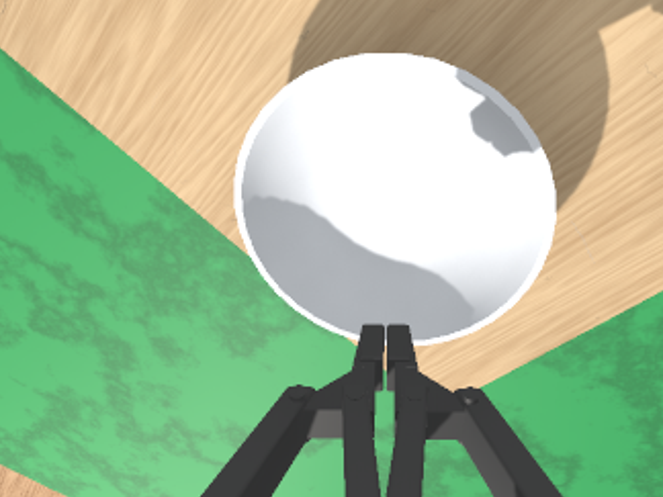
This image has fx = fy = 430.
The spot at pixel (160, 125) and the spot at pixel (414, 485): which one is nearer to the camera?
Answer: The spot at pixel (414, 485)
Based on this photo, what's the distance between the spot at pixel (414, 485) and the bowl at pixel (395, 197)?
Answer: Roughly 112 mm
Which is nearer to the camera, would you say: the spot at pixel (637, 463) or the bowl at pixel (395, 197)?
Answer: The bowl at pixel (395, 197)
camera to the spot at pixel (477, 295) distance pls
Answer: Roughly 174 mm
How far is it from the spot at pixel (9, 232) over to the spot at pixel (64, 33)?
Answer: Roughly 115 mm
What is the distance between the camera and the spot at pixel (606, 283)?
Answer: Roughly 175 mm
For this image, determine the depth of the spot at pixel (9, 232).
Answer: Roughly 246 mm
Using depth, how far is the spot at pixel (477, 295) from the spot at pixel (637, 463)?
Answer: Roughly 160 mm
